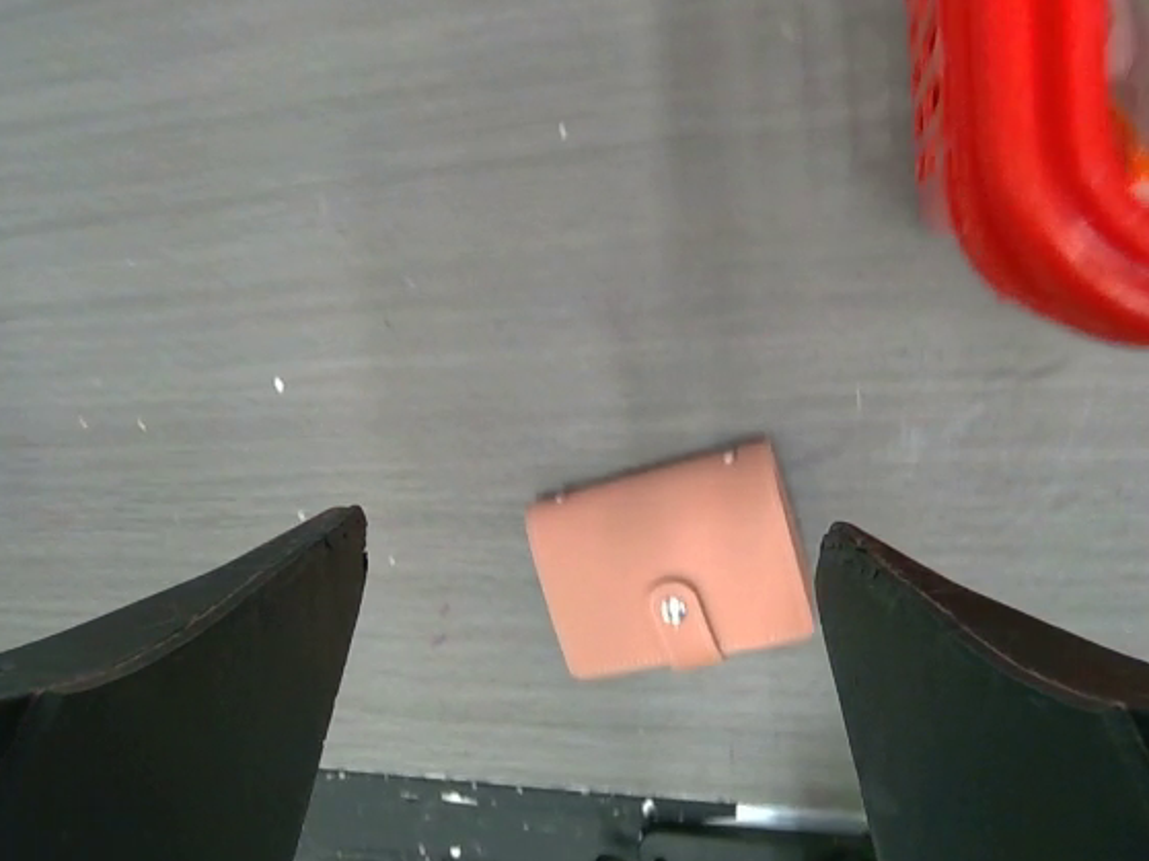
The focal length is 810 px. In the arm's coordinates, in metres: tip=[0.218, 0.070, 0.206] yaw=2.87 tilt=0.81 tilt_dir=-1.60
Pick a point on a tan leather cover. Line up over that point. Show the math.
Tan leather cover: pixel (673, 568)
Going straight down, the gripper lands at: (707, 436)
Gap right in the image ≈ -0.011 m
Gap up in the image ≈ -0.053 m
Image right, in the arm's axes = (cos(yaw), sin(yaw)) = (cos(2.87), sin(2.87)) = (-0.963, 0.268)
Image up, in the arm's axes = (-sin(yaw), cos(yaw)) = (-0.268, -0.963)
Move = gap right × image right + gap up × image up = -0.011 × (-0.963, 0.268) + (-0.053) × (-0.268, -0.963) = (0.025, 0.048) m
Target = tip + move = (0.218, 0.070) + (0.025, 0.048) = (0.243, 0.118) m
Distance to move = √(0.025² + 0.048²) = 0.054 m
Already lined up (within 0.02 m)? 0.054 ≥ 0.02, so no
